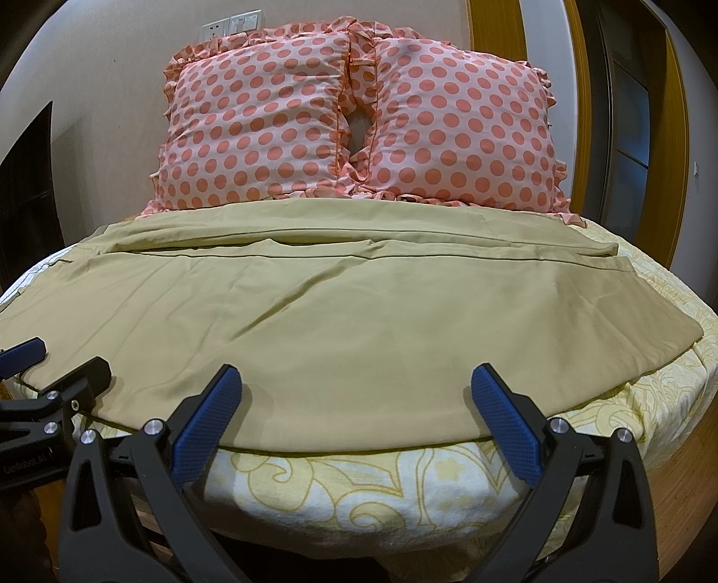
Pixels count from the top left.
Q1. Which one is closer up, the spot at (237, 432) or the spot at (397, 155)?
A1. spot at (237, 432)

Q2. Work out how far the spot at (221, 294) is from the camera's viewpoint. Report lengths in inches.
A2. 7.2

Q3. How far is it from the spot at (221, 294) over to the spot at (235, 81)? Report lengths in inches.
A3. 20.8

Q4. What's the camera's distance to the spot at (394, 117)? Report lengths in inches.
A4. 17.4

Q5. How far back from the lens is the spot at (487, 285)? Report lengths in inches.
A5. 7.5

